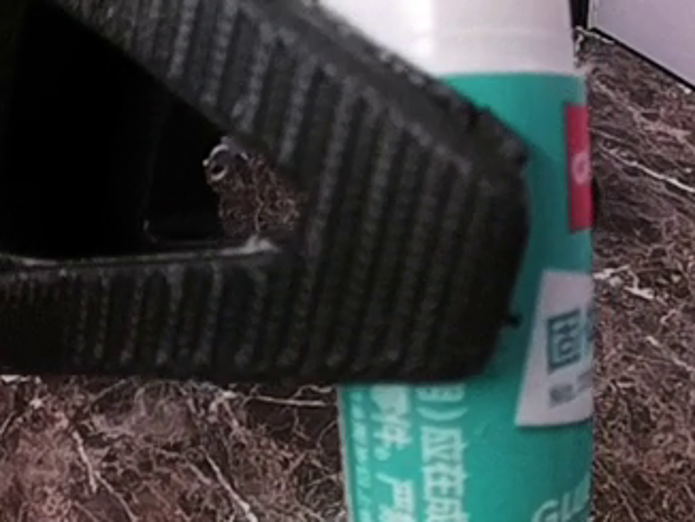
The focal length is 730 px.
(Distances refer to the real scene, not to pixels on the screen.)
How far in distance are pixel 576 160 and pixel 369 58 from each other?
1.8 centimetres

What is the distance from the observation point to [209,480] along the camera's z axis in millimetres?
400

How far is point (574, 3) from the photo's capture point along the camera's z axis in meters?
0.737

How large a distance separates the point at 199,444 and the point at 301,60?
399 mm

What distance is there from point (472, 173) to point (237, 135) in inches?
0.66

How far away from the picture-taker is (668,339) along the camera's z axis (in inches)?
17.00

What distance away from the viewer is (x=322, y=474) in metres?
0.398

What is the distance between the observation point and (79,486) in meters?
0.402

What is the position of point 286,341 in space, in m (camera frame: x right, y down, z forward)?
(-0.004, 0.006, 0.053)

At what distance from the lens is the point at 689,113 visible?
0.596m

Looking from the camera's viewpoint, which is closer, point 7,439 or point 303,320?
point 303,320

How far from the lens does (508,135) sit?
49mm

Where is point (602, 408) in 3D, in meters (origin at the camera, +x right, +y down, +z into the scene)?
(0.148, 0.087, 0.405)

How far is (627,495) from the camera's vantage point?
0.363 meters

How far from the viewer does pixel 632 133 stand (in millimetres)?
584

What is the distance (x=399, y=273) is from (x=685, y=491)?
381 millimetres

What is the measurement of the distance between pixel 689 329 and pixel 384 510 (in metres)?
0.434

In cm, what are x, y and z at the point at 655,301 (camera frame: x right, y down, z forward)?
(20.3, 2.8, 45.4)

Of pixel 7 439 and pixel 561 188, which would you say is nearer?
pixel 561 188

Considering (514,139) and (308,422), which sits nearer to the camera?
(514,139)

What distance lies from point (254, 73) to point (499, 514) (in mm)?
39
